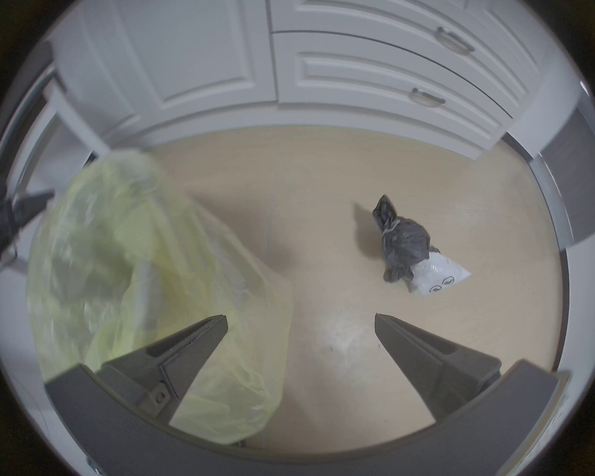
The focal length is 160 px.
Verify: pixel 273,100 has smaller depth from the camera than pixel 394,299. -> no
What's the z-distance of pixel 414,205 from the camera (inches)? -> 13.2
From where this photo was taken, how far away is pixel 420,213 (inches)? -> 12.9
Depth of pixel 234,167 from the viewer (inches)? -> 14.7
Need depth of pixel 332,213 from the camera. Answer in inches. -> 12.9
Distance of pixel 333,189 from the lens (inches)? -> 13.7
